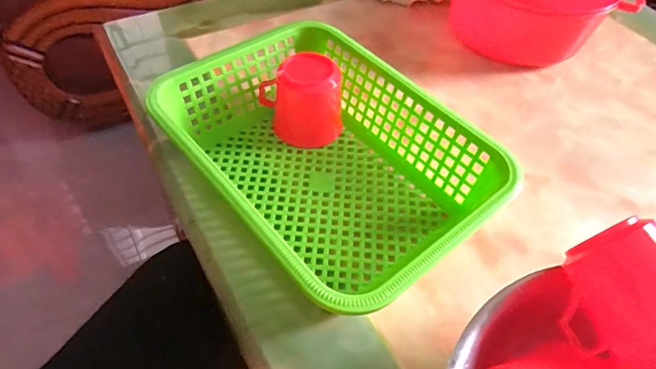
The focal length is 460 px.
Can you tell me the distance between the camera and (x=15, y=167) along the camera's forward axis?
3.672 ft

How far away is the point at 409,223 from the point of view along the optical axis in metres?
0.44

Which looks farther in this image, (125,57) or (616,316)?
(125,57)

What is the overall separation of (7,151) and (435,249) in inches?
45.76

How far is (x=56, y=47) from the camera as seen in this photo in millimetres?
944

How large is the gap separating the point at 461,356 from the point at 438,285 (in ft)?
0.36

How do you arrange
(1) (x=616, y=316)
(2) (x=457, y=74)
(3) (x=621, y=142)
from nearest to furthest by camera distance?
(1) (x=616, y=316), (3) (x=621, y=142), (2) (x=457, y=74)

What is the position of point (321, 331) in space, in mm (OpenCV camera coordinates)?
(-6, 119, 369)

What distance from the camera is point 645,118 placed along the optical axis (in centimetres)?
56.2

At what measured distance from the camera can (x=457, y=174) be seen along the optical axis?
0.44m

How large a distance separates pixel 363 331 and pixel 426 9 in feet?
1.71

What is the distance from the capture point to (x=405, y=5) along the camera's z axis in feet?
2.29

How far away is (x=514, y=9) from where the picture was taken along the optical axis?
55.9 centimetres

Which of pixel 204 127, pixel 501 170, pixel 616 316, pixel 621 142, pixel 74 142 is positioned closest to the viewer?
pixel 616 316

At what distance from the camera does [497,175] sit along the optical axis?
1.286 ft

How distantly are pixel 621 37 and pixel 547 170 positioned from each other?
0.34 metres

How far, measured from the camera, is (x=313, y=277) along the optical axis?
31.5 cm

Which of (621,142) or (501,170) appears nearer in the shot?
(501,170)

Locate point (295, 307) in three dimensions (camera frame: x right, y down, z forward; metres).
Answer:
(-0.027, 0.102, 0.380)

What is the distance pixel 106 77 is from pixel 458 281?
3.059ft

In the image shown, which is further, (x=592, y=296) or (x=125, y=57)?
(x=125, y=57)

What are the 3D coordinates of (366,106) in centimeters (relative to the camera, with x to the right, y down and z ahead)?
(4.2, -8.4, 49.7)

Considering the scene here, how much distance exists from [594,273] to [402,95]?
236 mm
